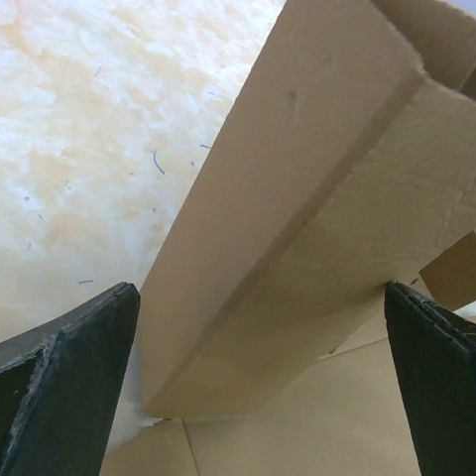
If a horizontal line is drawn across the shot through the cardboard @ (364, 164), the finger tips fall below it.
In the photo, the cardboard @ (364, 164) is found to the right of the gripper.
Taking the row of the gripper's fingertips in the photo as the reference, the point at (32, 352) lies below it.
